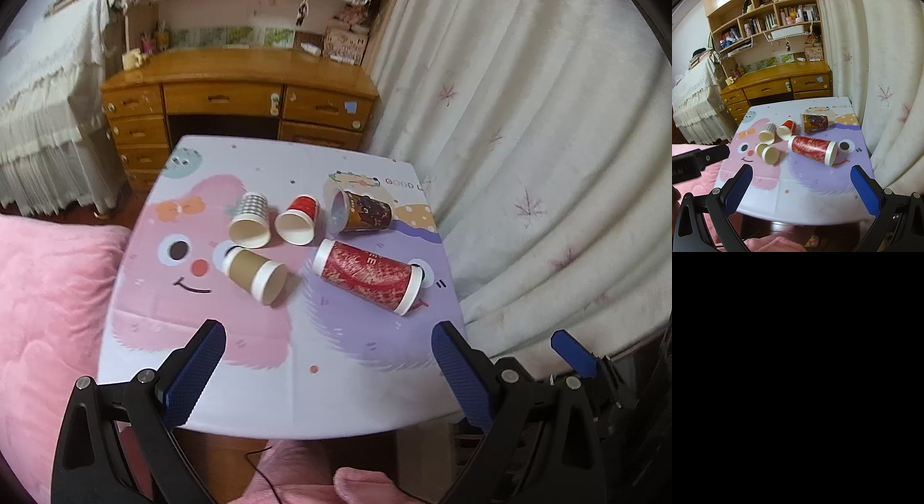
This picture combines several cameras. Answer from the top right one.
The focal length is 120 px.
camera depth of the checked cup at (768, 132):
528 mm
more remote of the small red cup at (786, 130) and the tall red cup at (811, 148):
The small red cup
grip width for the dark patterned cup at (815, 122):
74 mm
